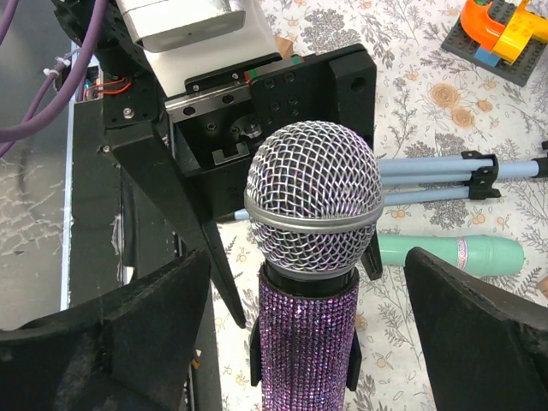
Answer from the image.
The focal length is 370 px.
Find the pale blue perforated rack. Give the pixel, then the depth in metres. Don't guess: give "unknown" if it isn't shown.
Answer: unknown
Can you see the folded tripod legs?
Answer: Yep.
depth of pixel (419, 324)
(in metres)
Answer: 0.124
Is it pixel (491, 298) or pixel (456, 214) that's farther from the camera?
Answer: pixel (456, 214)
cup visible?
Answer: Nope.
